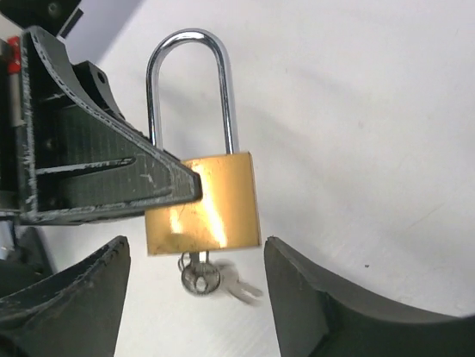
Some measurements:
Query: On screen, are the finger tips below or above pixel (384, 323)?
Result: above
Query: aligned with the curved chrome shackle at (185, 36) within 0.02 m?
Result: no
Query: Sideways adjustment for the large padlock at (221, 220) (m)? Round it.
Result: 0.01 m to the right
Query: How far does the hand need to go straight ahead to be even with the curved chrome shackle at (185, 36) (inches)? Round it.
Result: 4 in
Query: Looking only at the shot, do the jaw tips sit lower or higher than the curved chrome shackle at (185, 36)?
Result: lower
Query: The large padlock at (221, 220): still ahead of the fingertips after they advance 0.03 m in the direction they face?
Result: no
